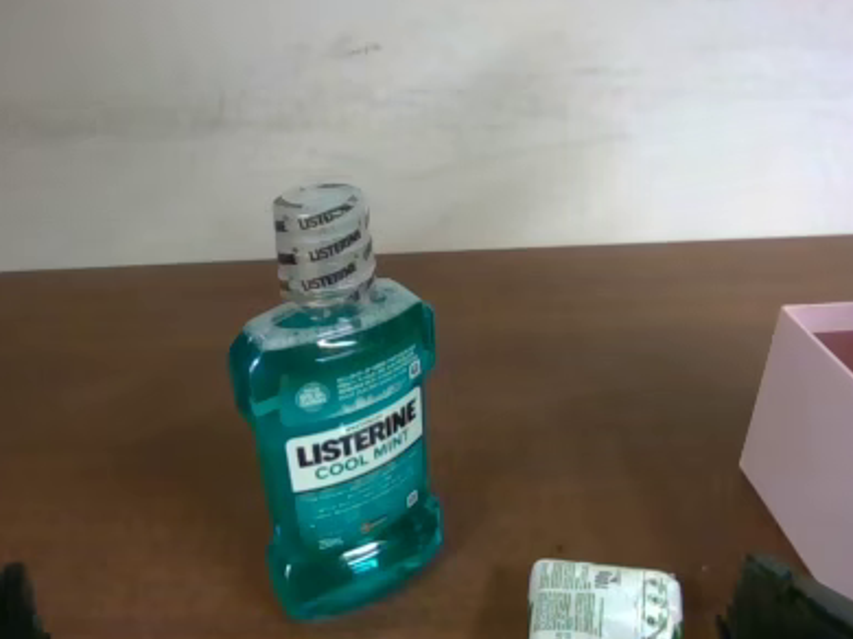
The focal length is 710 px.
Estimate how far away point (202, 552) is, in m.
0.333
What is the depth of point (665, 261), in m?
0.585
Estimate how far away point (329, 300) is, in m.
0.239
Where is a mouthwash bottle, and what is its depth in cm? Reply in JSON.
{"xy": [331, 357], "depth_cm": 23.8}
